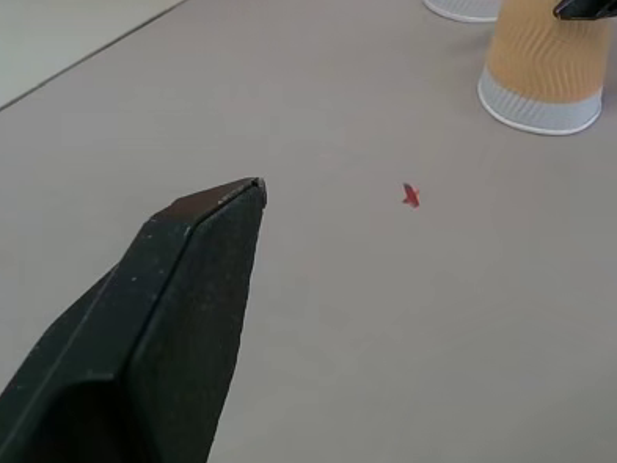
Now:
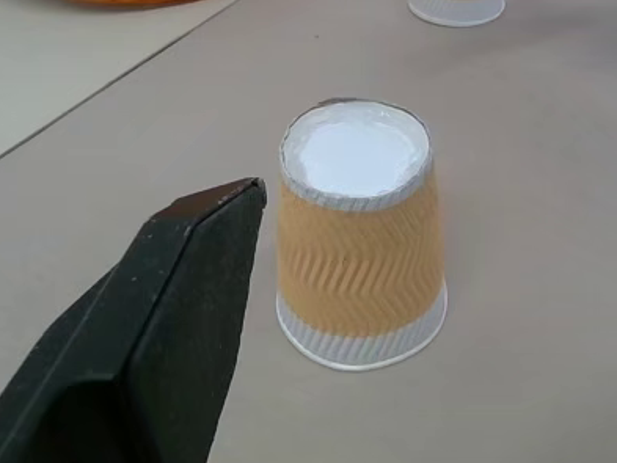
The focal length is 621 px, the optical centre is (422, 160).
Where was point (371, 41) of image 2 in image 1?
[356, 20]
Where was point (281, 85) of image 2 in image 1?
[265, 60]
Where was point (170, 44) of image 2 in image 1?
[153, 19]
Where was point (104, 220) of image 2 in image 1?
[81, 186]
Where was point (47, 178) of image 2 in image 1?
[25, 144]
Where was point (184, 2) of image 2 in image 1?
out of view
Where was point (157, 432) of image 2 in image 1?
on the gripper
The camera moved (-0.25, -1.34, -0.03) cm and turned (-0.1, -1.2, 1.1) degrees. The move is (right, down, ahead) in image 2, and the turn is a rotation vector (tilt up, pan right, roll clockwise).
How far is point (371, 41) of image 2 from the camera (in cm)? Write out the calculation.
Same point in image 1: (356, 20)
Lens distortion: small
Without the rotation = (356, 20) rotated by (0.1, 1.2, -1.1) degrees = (366, 20)
Shift in y = 20 - 41 = -21 px
Pixels from centre = 20 - 160 = -140 px
Depth = (focal length · move down - pixels from centre · move ahead) / shift = (621 · (-1.34) - (-140) · (-0.03)) / (-21) = (-832.14 - 4.2) / (-21) = -836.34 / (-21) = 39.8 cm
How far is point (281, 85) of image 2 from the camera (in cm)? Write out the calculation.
Same point in image 1: (265, 60)
Lens distortion: small
Without the rotation = (265, 60) rotated by (0.1, 1.2, -1.1) degrees = (277, 62)
Shift in y = 62 - 85 = -23 px
Pixels from centre = 62 - 160 = -98 px
Depth = (focal length · move down - pixels from centre · move ahead) / shift = (621 · (-1.34) - (-98) · (-0.03)) / (-23) = (-832.14 - 2.94) / (-23) = -835.08 / (-23) = 36.3 cm
